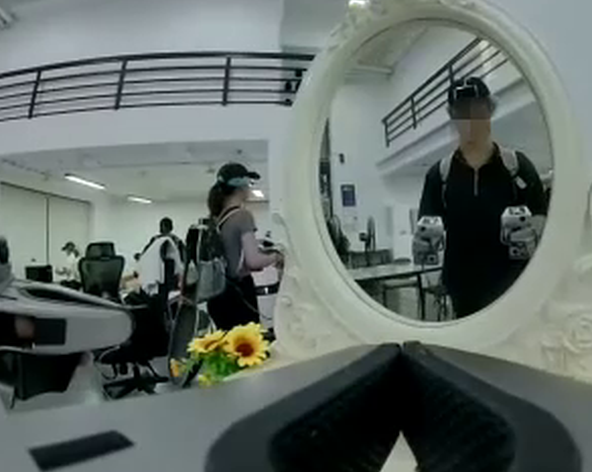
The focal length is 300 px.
Work out how far the point at (x=126, y=136) is from the camera's viewpoint. Give it in m. Just the number.
Answer:
3.74
Work out how far the point at (x=513, y=323) is from the camera's viewpoint. Give it in m. Just the number.
Answer:
0.36
Work out how far the point at (x=264, y=142) is from the camera's viewpoint. Give it in m. Just the number.
Answer:
3.79
Work out how far the point at (x=167, y=9) is from the camera's viewpoint. Give it in m. Just the number.
Answer:
3.92
Work out how far the point at (x=256, y=138) is from the camera's viewpoint. Give it in m. Just the number.
Answer:
3.74
